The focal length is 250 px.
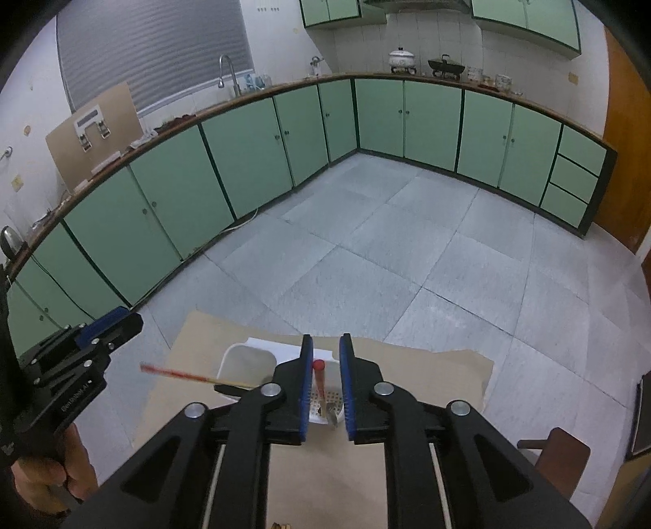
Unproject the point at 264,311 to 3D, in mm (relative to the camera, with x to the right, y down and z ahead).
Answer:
(-275, 155, 1106)

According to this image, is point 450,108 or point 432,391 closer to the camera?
point 432,391

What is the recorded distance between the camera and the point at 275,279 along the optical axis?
1.223 meters

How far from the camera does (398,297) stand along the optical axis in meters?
1.063

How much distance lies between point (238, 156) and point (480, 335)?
1563mm

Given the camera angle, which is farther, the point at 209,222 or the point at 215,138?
the point at 209,222

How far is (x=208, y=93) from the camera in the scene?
133.5 cm

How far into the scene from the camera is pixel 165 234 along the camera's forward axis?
46.35 inches

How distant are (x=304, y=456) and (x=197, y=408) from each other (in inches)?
12.25

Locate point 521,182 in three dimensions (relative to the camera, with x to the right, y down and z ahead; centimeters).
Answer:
(141.3, -68.2, 128.6)

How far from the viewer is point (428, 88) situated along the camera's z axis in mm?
1303

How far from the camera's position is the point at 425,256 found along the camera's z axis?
1197 mm

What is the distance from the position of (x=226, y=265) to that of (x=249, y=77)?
5.027 feet

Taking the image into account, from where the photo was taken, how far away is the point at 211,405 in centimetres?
35.1

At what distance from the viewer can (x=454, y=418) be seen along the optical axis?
2.40 inches

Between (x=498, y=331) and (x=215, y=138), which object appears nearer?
(x=498, y=331)

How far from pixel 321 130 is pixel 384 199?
74.2 cm
